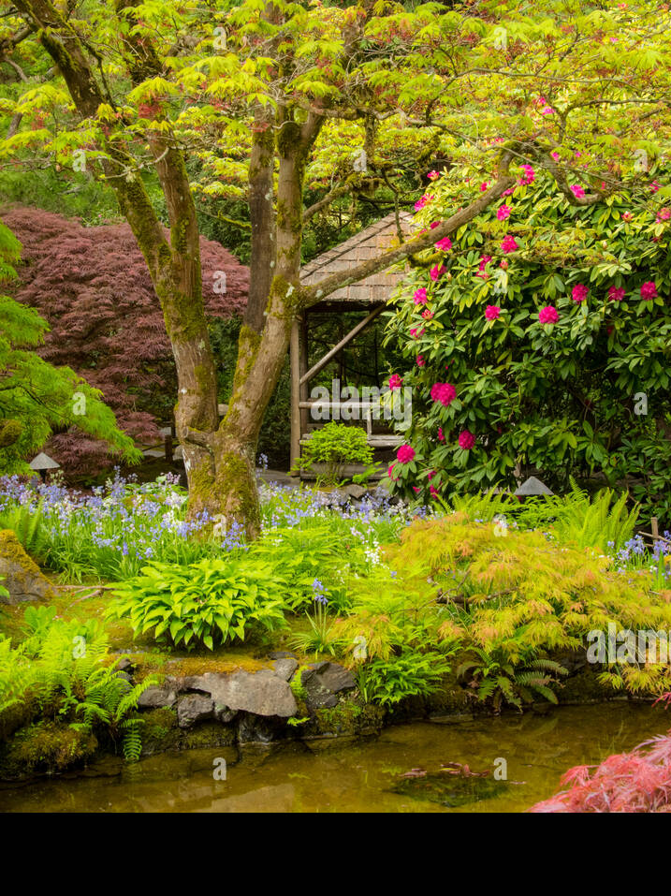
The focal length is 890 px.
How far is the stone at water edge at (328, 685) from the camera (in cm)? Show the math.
Edges: (302, 687), (354, 675)
Real size: about 32.0 cm
Size in pixels = sqrt((354 - 302)^2 + (687 - 675)^2) = 53 px
Distance = focal length * real size / size in pixels = 890 * 32.0 / 53 = 537.4 cm
